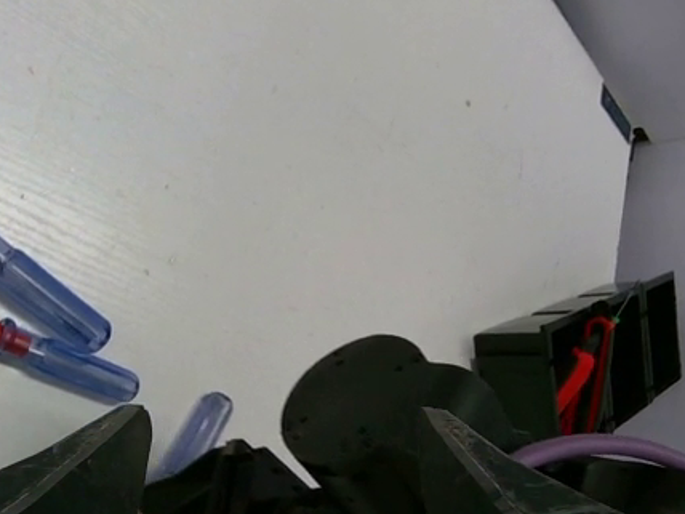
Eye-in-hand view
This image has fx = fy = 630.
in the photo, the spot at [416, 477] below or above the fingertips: Below.
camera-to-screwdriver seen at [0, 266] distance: 0.305 meters.
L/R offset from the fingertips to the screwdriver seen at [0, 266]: Left 0.143 meters.
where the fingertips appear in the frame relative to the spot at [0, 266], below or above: Below.
